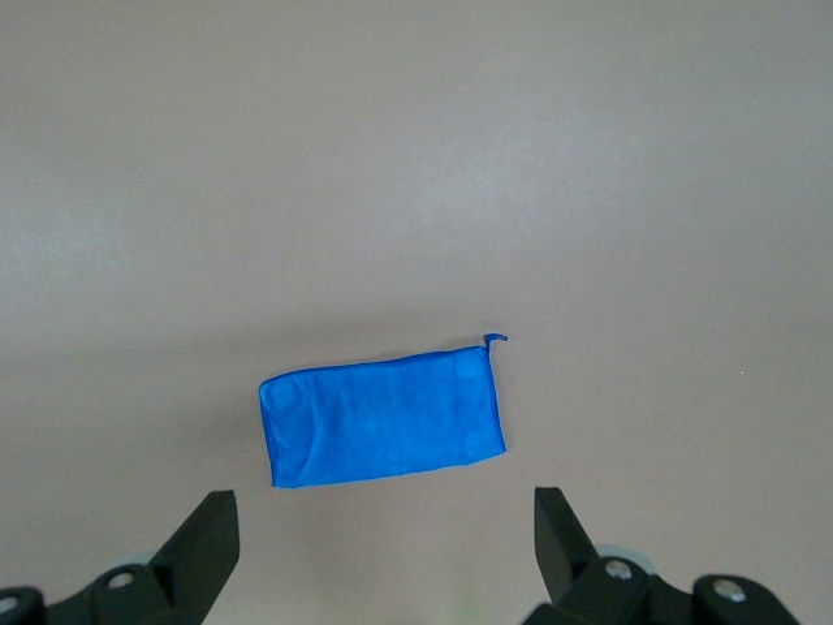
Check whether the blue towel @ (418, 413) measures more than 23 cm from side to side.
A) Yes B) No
B) No
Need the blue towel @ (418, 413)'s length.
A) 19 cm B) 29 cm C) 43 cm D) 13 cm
B) 29 cm
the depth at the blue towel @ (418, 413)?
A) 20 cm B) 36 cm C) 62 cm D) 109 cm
C) 62 cm
